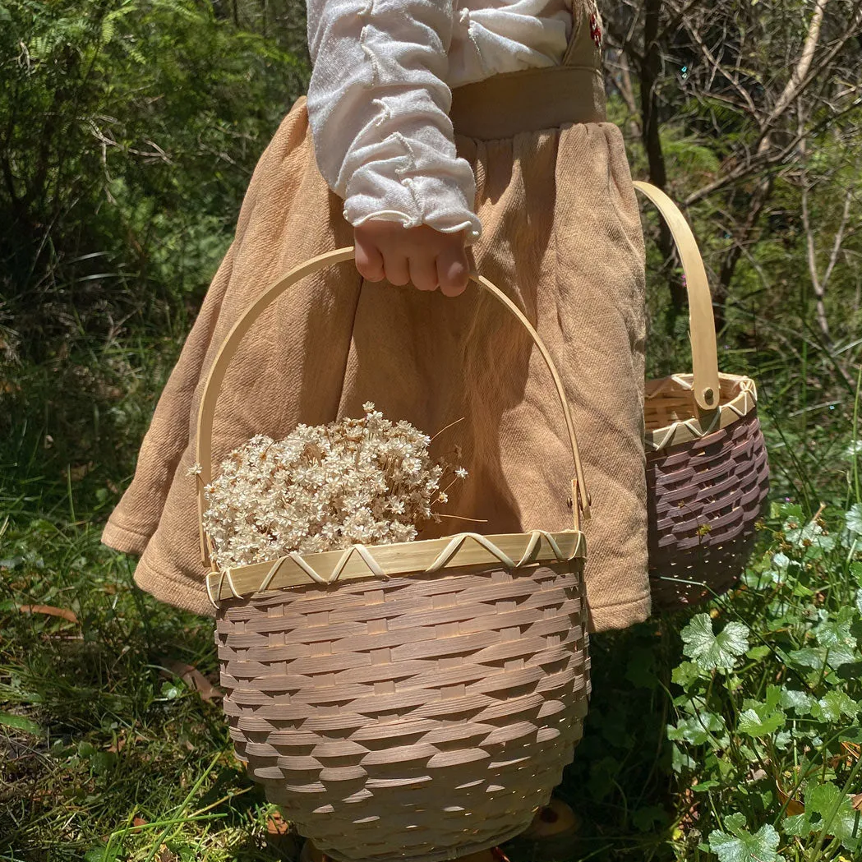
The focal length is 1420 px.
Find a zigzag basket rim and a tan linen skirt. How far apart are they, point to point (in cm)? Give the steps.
Zigzag basket rim: pixel (398, 560), depth ≈ 68.6 cm
Tan linen skirt: pixel (430, 356), depth ≈ 88.3 cm
Offset across the image ≈ 10.8 cm
Depth offset = 88.3 - 68.6 = 19.7 cm
Total distance = √(offset across the image² + depth offset²) = √(10.8² + 19.7²) = 22.5 cm
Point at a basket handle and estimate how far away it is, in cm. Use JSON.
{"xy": [267, 299], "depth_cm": 77.7}
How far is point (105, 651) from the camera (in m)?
1.02
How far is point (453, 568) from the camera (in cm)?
69.2
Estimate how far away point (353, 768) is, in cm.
68.7
